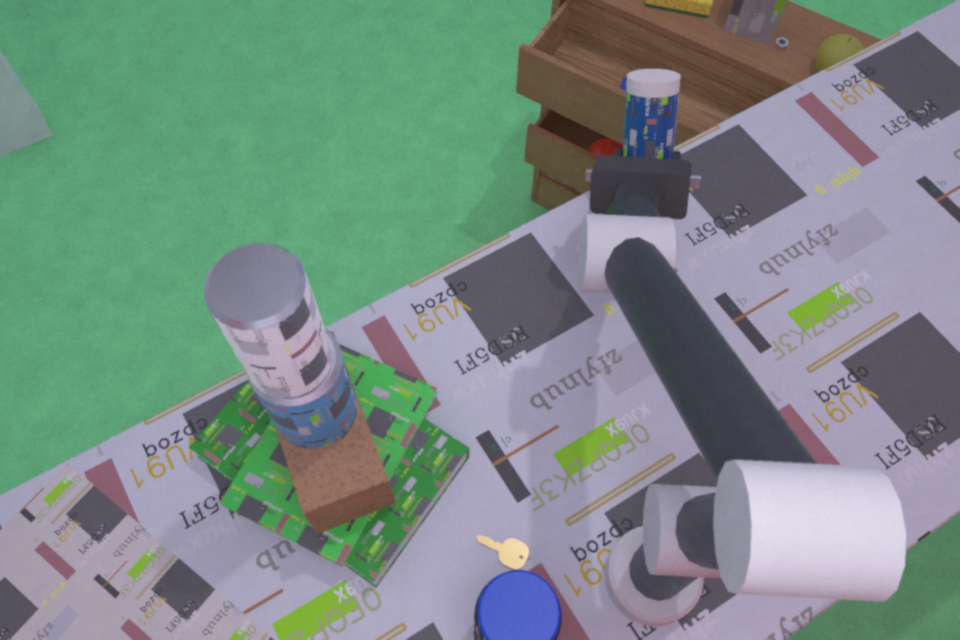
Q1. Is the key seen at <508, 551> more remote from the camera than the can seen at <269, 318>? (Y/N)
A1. Y

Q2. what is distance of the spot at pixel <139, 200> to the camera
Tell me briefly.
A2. Roughly 199.9 cm from the viewpoint.

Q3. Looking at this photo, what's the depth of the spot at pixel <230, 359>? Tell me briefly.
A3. The camera is 180.8 cm from the spot at pixel <230, 359>.

